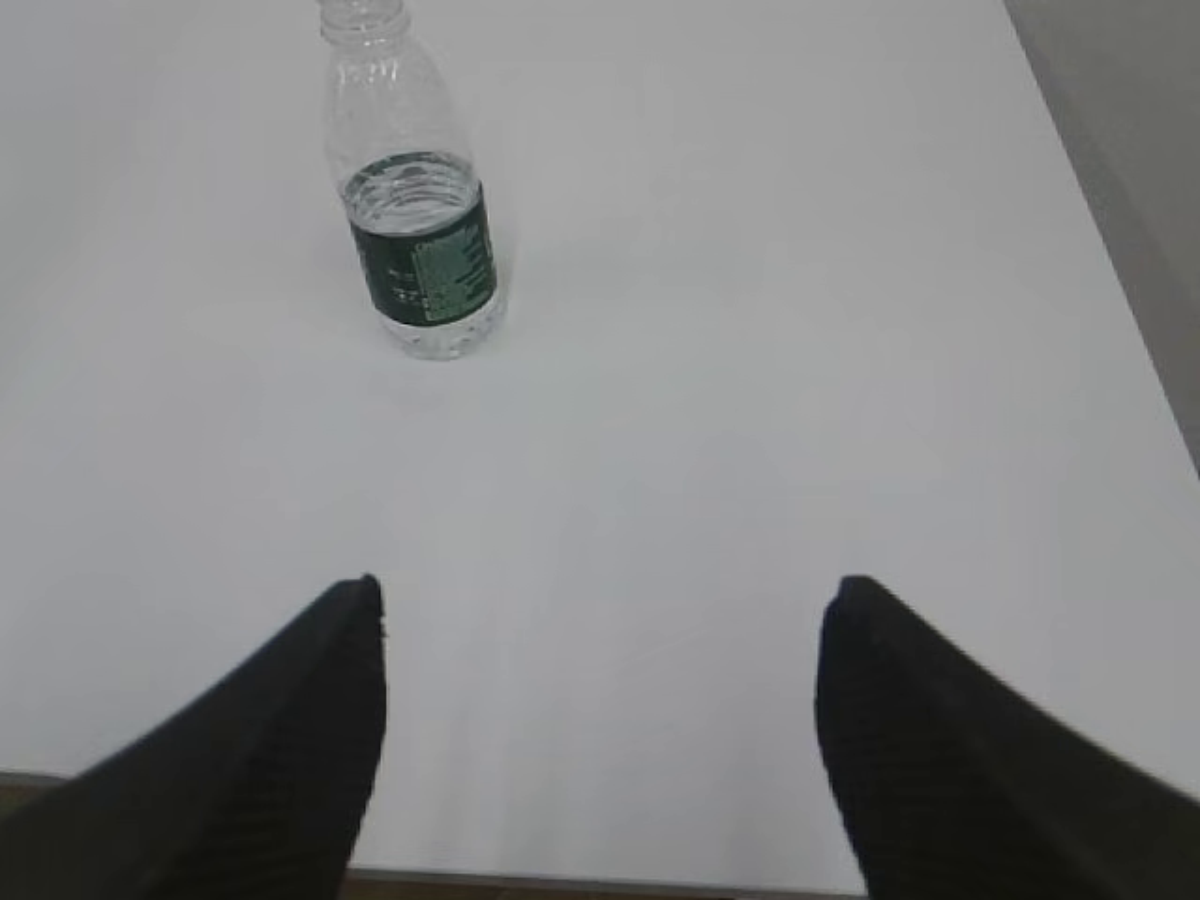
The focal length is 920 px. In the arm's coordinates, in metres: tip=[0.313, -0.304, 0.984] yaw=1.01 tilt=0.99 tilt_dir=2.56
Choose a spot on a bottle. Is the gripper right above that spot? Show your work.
Bottle: pixel (398, 150)
Going straight down, the gripper lands at: (571, 851)
Gap right in the image ≈ -0.069 m
Gap up in the image ≈ 0.242 m
Image right, in the arm's axes = (cos(yaw), sin(yaw)) = (cos(1.01), sin(1.01)) = (0.532, 0.847)
Image up, in the arm's axes = (-sin(yaw), cos(yaw)) = (-0.847, 0.532)
Move = gap right * image right + gap up * image up = -0.069 * (0.532, 0.847) + 0.242 * (-0.847, 0.532) = (-0.242, 0.070) m
Goal = tip + move = (0.313, -0.304) + (-0.242, 0.070) = (0.071, -0.234) m
Length of the move = sqrt((-0.242)^2 + 0.070^2) = 0.252 m
Lined up (within 0.02 m)? 0.252 >= 0.02, so no
